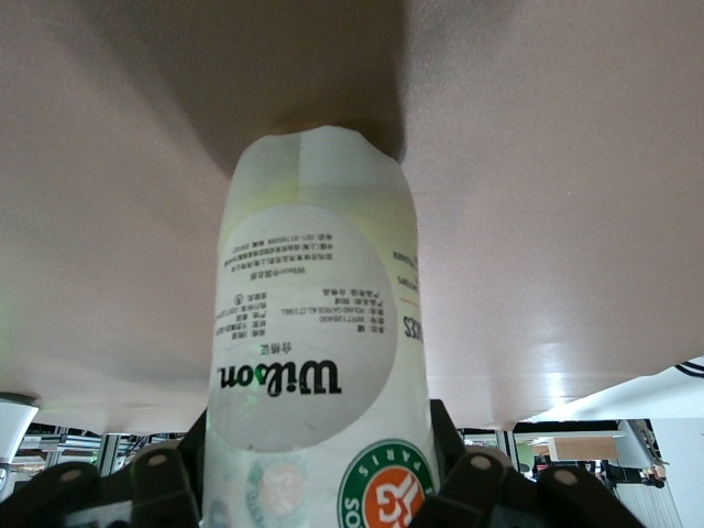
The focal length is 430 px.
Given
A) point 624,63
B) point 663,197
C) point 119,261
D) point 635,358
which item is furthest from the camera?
point 635,358

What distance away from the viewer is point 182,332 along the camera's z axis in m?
0.368

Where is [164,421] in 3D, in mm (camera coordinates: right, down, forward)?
(-434, 348, 963)

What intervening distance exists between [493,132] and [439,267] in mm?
114

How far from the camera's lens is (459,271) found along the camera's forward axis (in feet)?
0.863

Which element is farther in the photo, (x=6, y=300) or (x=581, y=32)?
(x=6, y=300)

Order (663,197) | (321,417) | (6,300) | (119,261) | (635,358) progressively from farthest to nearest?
1. (635,358)
2. (6,300)
3. (119,261)
4. (663,197)
5. (321,417)

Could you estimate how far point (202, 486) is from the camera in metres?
0.118

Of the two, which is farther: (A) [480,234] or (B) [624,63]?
(A) [480,234]

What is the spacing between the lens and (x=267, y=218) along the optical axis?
131 mm

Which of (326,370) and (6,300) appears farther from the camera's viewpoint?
(6,300)

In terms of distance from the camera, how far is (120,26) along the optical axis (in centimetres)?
11.8

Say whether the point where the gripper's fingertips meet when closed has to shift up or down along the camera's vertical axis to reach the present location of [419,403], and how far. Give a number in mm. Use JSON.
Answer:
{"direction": "up", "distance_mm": 23}

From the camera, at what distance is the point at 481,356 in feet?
1.506

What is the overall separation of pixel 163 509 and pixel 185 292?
218mm

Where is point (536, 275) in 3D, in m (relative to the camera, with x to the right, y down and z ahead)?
(0.115, 0.004, 0.271)

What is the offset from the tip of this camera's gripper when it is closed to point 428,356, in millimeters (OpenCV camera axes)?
(87, 31, 286)

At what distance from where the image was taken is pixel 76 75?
0.434 feet

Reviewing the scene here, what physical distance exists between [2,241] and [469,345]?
0.366m

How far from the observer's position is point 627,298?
1.016 ft

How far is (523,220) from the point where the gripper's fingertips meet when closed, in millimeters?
136

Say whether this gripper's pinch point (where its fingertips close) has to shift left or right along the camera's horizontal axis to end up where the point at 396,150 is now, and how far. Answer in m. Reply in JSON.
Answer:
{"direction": "right", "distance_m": 0.026}

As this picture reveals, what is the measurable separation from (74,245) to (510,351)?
38.8cm

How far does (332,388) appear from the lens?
11.2 centimetres

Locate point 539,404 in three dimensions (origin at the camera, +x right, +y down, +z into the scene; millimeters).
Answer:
(348, 256, 801)

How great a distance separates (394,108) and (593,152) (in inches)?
3.31

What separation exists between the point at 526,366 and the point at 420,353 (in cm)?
42.0
